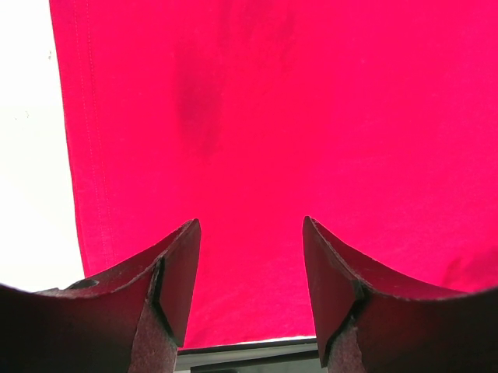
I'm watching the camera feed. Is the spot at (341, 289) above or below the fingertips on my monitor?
The spot at (341, 289) appears below the fingertips in the image.

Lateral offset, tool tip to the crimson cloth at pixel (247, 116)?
0.2 centimeters left to line up with the crimson cloth.

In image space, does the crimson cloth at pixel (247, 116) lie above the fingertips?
Yes.

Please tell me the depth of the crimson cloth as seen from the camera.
It's about 23.1 centimeters away.

